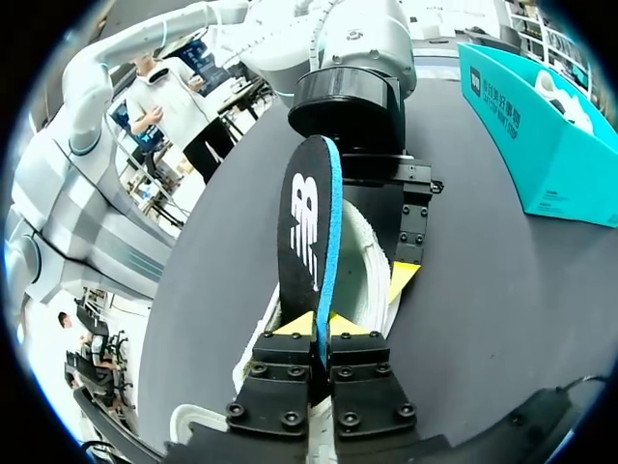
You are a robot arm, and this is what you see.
> Looking at this photo, is the spot at (170, 208) or the spot at (266, 395) farther from where the picture was taken?
The spot at (170, 208)
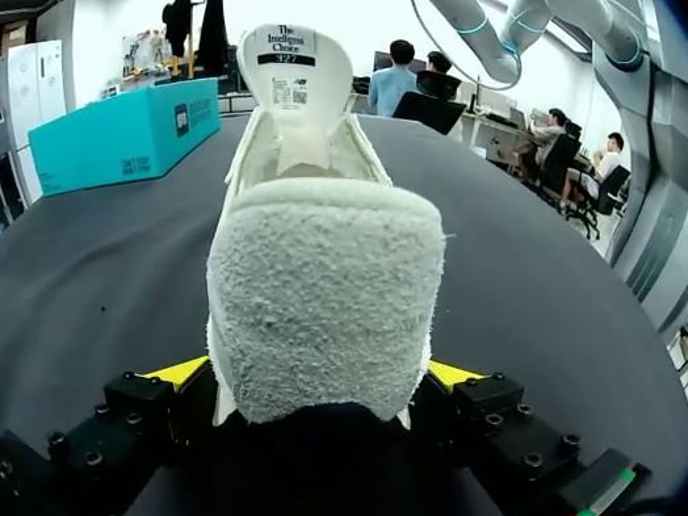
> Looking at this photo, is the spot at (151, 83) or the spot at (515, 254) farther from where the picture was taken?
The spot at (151, 83)
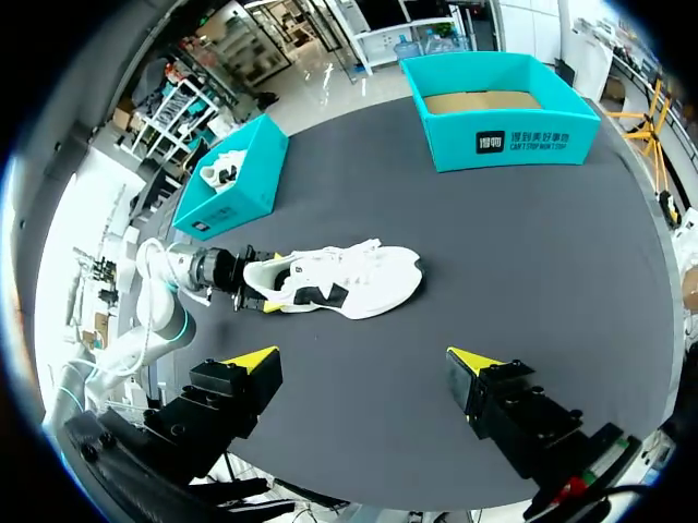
> Looking at this photo, is the spot at (261, 111) or the spot at (291, 336) farther from where the picture was taken?
The spot at (261, 111)
